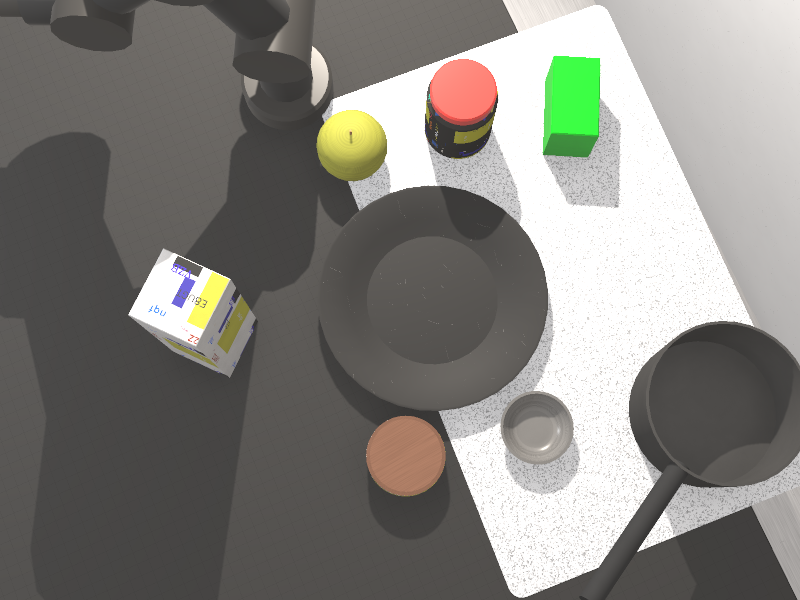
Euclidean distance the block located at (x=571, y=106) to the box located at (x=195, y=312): 48.2cm
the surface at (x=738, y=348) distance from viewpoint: 119.7cm
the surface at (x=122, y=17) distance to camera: 105.9cm
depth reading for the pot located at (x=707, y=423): 119.0cm
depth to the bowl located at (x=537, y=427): 118.8cm
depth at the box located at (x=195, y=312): 100.4cm
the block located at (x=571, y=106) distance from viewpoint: 119.6cm
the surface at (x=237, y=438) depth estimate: 118.9cm
